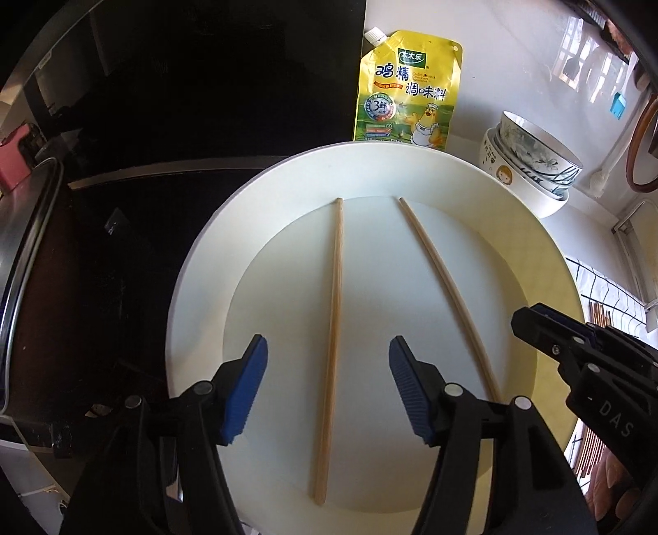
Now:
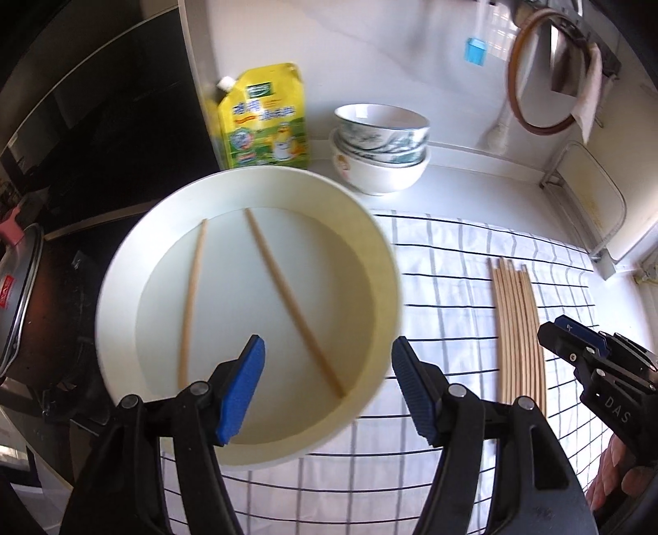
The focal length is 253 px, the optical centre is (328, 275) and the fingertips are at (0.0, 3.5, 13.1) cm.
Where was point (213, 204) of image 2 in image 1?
[359, 180]
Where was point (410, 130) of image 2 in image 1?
[577, 167]
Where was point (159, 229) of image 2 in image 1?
[280, 195]
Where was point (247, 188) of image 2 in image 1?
[410, 171]
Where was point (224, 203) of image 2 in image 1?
[374, 184]
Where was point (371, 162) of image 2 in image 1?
[537, 186]
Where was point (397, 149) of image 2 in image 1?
[562, 181]
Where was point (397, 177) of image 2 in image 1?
[549, 207]
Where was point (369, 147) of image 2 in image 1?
[541, 171]
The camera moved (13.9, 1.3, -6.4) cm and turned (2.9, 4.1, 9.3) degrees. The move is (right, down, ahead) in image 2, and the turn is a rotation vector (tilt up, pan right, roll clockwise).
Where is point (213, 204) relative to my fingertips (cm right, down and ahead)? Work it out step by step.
In image 1: (359, 180)
Lens distortion: too large to triangulate
Estimated depth ≈ 27.9 cm
Right of the camera ≈ -14.1 cm
Down from the camera ≈ -8.8 cm
From the fingertips = (right, down, depth) - fingertips = (-14.1, -8.8, 27.9) - (0.0, 3.5, 13.1) = (-14.1, -12.3, 14.8) cm
Between the fingers? no
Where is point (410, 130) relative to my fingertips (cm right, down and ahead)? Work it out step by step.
In image 1: (577, 167)
Lens distortion: too large to triangulate
Estimated depth ≈ 23.0 cm
Right of the camera ≈ 8.8 cm
Down from the camera ≈ -15.6 cm
From the fingertips = (right, down, depth) - fingertips = (8.8, -15.6, 23.0) - (0.0, 3.5, 13.1) = (8.8, -19.1, 9.9) cm
Between the fingers? no
